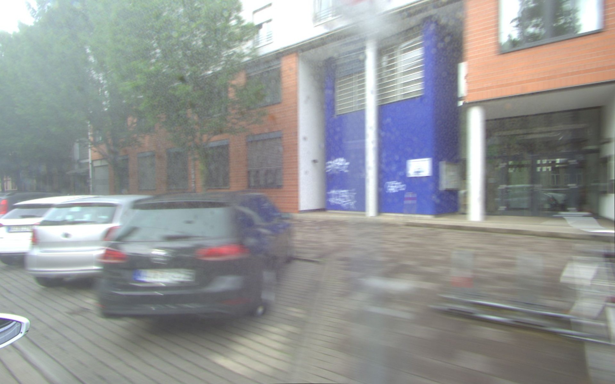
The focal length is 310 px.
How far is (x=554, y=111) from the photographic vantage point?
10.7m

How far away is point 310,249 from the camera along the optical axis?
7.42 m

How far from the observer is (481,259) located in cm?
602

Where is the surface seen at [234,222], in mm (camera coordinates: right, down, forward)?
(-766, 250, 3270)

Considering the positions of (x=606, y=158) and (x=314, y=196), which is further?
(x=314, y=196)

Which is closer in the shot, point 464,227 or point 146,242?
point 146,242

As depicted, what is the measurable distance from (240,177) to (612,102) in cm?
1434

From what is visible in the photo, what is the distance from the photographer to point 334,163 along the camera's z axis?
14.2 meters

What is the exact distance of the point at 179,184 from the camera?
763 inches

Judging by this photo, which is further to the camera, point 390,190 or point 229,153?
point 229,153

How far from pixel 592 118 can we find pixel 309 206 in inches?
462

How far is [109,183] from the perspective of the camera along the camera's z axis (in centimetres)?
2510

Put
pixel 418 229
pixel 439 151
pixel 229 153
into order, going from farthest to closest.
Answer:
1. pixel 229 153
2. pixel 439 151
3. pixel 418 229

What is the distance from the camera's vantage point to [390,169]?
12197 mm

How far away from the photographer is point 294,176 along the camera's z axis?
1406 cm

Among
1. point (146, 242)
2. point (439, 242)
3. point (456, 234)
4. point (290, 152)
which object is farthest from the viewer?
point (290, 152)

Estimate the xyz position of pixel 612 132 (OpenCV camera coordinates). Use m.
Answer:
(8.91, -1.83, 9.18)

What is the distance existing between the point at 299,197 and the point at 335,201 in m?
1.60

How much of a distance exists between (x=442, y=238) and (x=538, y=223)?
373 cm

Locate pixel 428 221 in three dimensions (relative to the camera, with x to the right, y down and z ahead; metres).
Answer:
(3.95, 0.75, 10.33)

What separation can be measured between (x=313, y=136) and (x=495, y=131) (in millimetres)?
8128

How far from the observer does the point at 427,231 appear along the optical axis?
30.1ft

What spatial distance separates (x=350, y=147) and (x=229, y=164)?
6.62 metres
